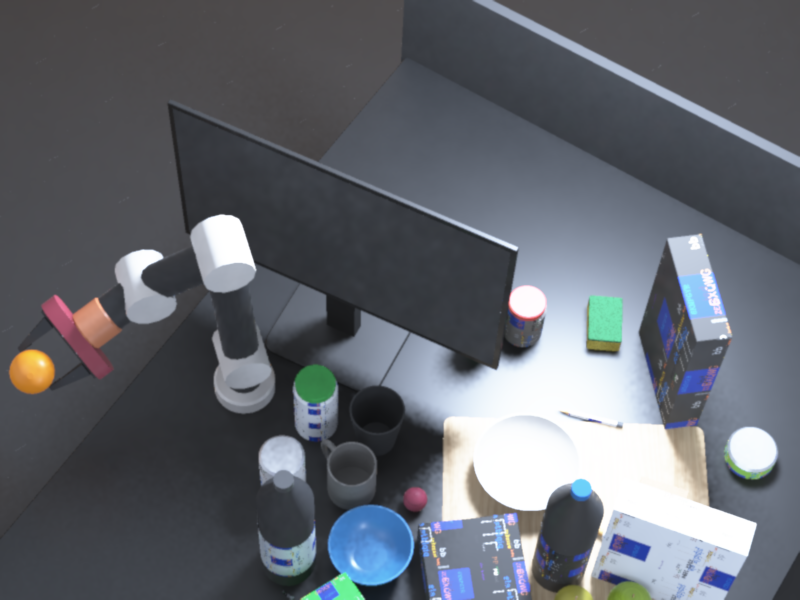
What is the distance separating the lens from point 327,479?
9.081ft

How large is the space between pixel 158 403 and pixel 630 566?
0.84 meters

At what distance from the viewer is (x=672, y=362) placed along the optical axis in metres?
2.77

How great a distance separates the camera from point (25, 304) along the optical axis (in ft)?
12.39

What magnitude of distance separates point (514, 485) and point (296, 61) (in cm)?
168.3

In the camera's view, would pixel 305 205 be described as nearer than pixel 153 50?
Yes

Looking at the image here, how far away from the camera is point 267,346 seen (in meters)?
2.93

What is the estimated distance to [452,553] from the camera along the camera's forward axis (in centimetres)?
268.7

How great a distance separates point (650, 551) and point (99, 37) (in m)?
2.22

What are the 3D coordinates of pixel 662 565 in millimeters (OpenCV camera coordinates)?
(406, 411, 2603)

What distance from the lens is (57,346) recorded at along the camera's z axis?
372.3cm

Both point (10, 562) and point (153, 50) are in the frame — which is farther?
point (153, 50)

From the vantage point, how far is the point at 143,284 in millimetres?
2591

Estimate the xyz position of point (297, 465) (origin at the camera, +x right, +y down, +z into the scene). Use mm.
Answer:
(-165, 266, 2699)

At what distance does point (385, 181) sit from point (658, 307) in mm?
600

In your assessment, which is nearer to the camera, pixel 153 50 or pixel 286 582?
pixel 286 582

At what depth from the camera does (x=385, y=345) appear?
9.622ft
